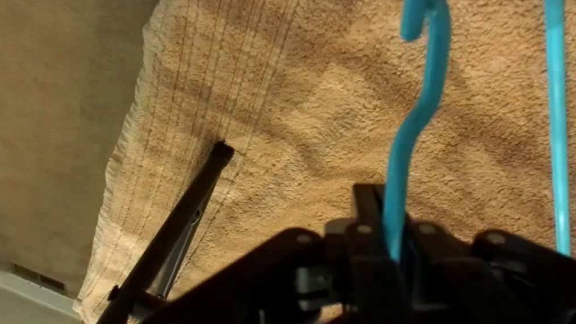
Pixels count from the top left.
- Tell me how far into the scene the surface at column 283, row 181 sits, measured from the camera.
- 33.3 centimeters
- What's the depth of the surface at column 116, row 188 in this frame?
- 40.0 centimeters
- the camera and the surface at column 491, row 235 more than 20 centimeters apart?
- no
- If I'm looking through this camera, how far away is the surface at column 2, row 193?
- 197.9 centimeters
